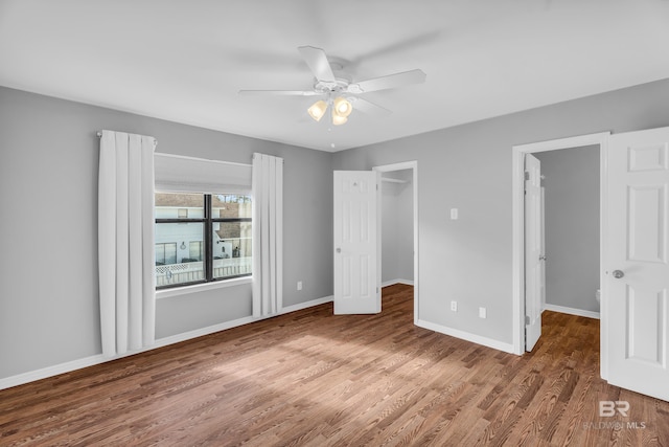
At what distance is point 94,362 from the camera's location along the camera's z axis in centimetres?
305

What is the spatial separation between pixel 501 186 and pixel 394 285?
11.9 feet

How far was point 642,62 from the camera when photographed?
2.21 m

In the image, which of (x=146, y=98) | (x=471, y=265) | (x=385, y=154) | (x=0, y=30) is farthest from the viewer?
(x=385, y=154)

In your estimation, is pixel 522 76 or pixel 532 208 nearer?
pixel 522 76

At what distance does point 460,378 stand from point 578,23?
2.68 metres

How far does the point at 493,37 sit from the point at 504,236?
2.09 metres

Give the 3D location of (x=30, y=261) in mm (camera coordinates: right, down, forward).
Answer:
(-2604, 323, 2729)

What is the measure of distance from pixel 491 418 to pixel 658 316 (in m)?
1.50

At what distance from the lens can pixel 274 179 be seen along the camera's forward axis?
14.4ft

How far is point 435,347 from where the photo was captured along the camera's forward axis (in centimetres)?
346

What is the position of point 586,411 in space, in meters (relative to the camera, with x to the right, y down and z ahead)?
(1.81, 1.35, 2.28)

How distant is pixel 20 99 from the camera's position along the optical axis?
2.69 metres

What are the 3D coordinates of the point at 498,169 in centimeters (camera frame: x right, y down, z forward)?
(175, -58, 340)

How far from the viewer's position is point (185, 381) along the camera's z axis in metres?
2.75

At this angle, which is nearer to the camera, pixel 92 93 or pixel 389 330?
pixel 92 93

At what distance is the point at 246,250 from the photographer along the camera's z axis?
4.36 metres

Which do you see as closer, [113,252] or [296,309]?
[113,252]

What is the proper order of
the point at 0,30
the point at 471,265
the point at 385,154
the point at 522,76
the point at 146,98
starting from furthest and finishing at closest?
the point at 385,154, the point at 471,265, the point at 146,98, the point at 522,76, the point at 0,30

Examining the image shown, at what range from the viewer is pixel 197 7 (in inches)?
64.1

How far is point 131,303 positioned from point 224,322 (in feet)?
3.73

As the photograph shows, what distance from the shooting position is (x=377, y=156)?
4.63m

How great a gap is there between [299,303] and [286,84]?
3278 millimetres
